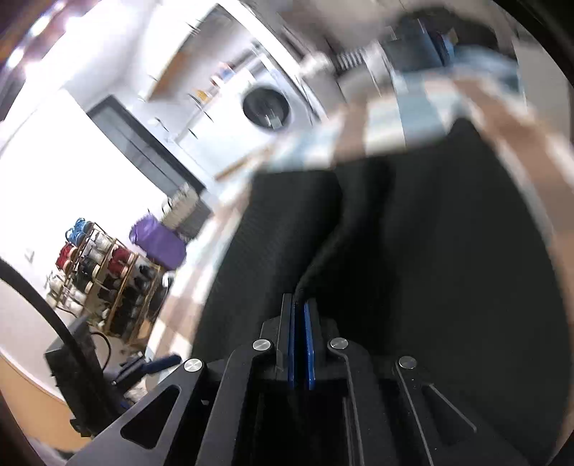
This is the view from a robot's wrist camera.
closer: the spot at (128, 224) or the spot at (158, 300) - The spot at (158, 300).
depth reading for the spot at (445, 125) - 0.19 m.
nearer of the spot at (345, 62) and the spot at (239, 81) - The spot at (345, 62).
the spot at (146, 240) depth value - 1.47 m.
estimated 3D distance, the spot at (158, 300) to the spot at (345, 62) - 2.17 m.
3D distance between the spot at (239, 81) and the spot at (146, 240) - 1.72 m.
